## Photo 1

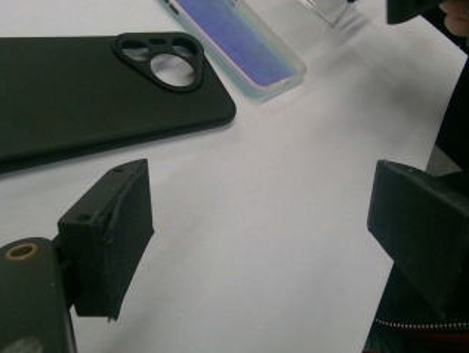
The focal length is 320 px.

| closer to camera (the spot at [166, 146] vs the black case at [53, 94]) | black case at [53, 94] |
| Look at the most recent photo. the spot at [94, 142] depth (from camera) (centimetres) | 16.0 |
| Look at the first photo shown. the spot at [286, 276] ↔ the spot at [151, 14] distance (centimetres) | 21.0 |
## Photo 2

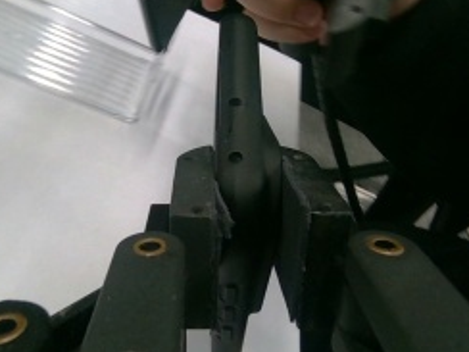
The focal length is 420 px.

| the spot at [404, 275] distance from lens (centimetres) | 6.4 |
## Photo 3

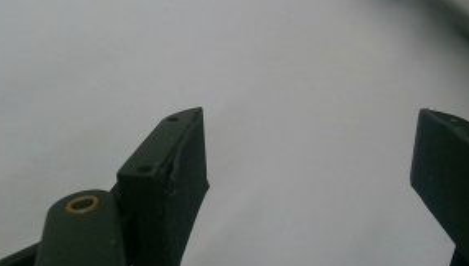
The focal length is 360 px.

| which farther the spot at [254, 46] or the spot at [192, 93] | spot at [254, 46] |
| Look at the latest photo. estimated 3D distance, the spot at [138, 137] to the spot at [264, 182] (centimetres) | 7.1 |
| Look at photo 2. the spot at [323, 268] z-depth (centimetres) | 7.5 |
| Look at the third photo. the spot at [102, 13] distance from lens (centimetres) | 22.6 |
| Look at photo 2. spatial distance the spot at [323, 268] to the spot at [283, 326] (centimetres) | 22.9 |
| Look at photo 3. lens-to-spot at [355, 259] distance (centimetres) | 18.6 |
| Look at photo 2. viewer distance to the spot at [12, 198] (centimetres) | 25.2 |
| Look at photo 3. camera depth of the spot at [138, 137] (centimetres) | 19.0 |
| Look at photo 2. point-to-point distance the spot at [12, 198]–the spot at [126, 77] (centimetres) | 16.2 |
